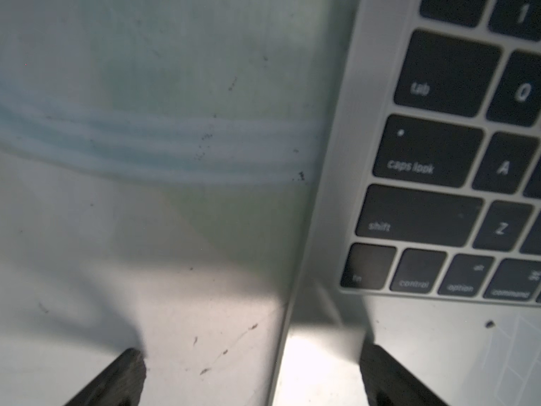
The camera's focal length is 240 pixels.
Determine the distance from pixel x=247, y=61 to pixel x=499, y=352.
a: 149 mm
b: 713 mm
c: 325 mm
d: 1563 mm
a
is the camera less than 100 mm away from pixel x=438, y=183
a: No
b: Yes
b
Estimate depth: pixel x=253, y=350.
a: 250 mm
b: 95 mm
c: 154 mm
d: 406 mm
b
How far is pixel x=414, y=397 from me, looking through this camera?
a: 65 mm
b: 117 mm
c: 209 mm
a
Which one is deeper in the image, pixel x=499, y=352 or pixel x=247, y=61?
a: pixel x=499, y=352
b: pixel x=247, y=61
a
Say whether pixel x=144, y=240 is located less than 40 mm from the camera that shot this.
a: Yes
b: No
b
What is the distance between pixel x=144, y=240 and pixel x=414, y=397, measured point to point?
a: 613 mm
b: 91 mm
c: 172 mm
d: 325 mm
b
